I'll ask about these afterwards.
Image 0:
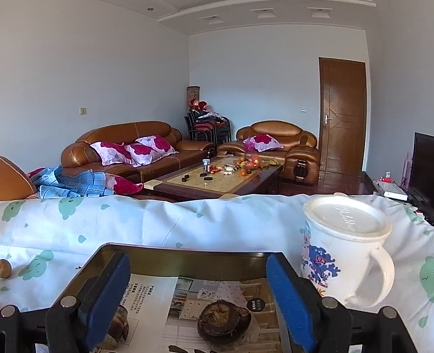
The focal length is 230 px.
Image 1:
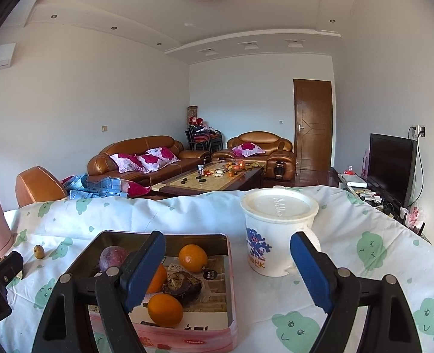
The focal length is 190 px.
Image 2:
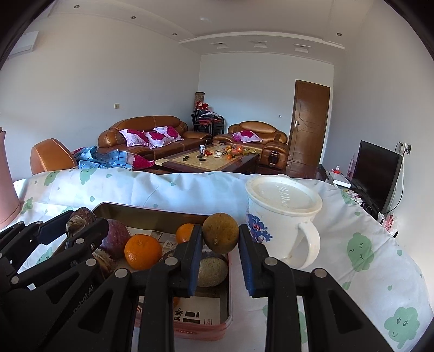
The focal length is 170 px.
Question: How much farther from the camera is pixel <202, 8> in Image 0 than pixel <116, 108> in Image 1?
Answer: 43.8 cm.

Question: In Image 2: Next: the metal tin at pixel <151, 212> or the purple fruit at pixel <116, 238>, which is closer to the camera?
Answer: The purple fruit.

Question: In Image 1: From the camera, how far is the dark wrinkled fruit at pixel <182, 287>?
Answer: Approximately 17.3 cm.

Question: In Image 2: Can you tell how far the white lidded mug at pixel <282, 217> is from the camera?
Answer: Approximately 15.9 cm.

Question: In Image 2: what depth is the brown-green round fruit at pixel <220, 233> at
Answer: Approximately 10.6 cm.

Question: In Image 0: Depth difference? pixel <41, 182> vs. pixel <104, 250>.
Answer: Approximately 84.2 cm.

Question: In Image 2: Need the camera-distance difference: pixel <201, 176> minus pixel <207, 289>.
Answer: Approximately 14.8 cm.

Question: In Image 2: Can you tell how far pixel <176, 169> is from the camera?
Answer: Approximately 147.6 cm.

